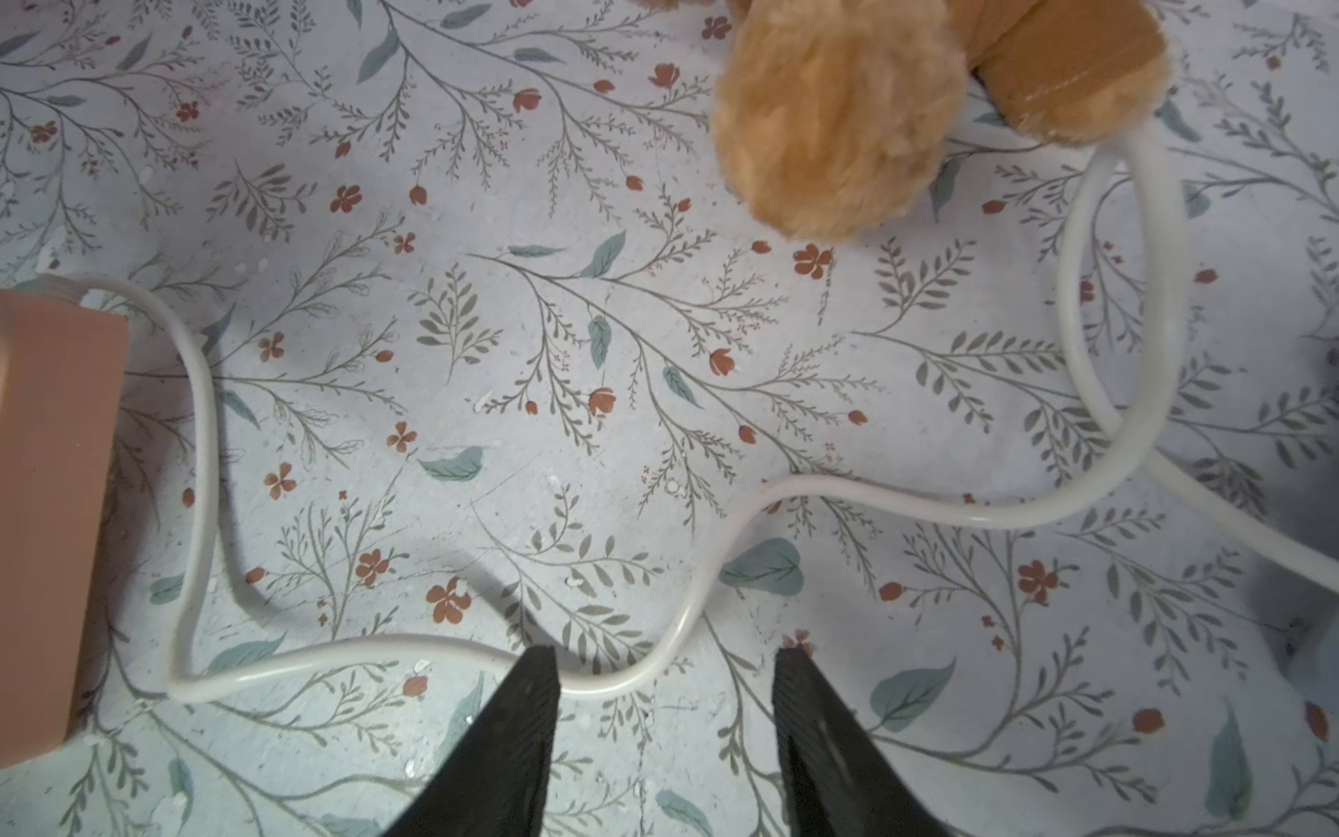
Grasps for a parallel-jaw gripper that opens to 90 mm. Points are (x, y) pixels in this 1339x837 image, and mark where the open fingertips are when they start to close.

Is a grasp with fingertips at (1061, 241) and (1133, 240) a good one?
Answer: Yes

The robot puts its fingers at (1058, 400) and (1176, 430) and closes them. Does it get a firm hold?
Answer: Yes

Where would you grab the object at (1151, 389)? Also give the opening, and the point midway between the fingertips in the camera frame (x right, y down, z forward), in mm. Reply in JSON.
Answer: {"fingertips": [[1045, 315], [1200, 381]], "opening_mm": 56, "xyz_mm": [176, -22, 180]}

